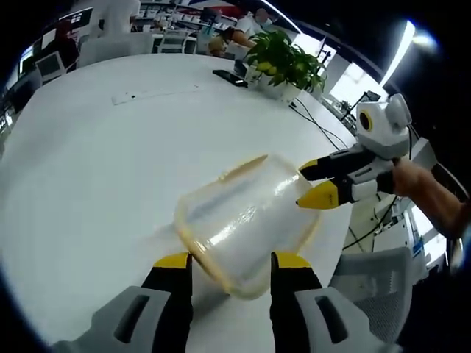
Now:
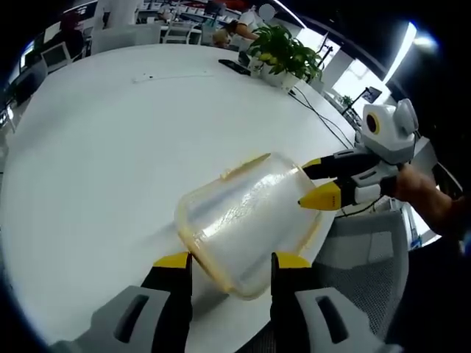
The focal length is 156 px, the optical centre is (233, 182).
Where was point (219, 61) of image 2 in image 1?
[214, 72]
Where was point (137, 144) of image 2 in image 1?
[114, 194]
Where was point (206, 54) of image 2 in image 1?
[200, 64]
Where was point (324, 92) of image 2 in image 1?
[321, 98]
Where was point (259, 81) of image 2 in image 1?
[257, 94]
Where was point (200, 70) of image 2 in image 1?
[192, 85]
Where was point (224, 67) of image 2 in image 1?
[219, 79]
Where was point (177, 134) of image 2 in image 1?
[160, 178]
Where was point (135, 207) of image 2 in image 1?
[120, 277]
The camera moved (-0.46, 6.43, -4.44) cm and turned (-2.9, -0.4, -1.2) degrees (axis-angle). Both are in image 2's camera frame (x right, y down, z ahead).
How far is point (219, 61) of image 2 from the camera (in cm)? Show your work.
Same point in image 1: (214, 72)
Lens distortion: too large to triangulate
Depth ~ 59.6 cm
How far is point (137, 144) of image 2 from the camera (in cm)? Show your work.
Same point in image 1: (114, 194)
Lens distortion: too large to triangulate
Depth ~ 20.7 cm
